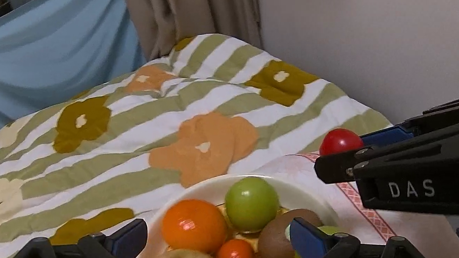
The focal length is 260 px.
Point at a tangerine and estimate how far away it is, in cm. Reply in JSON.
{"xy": [192, 223], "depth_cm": 22.3}
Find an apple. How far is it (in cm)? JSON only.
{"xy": [252, 200], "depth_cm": 23.6}
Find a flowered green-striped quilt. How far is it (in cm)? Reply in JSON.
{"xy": [94, 161], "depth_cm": 68.1}
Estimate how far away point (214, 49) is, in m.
0.96
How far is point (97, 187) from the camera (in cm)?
60.9
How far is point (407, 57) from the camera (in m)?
0.59
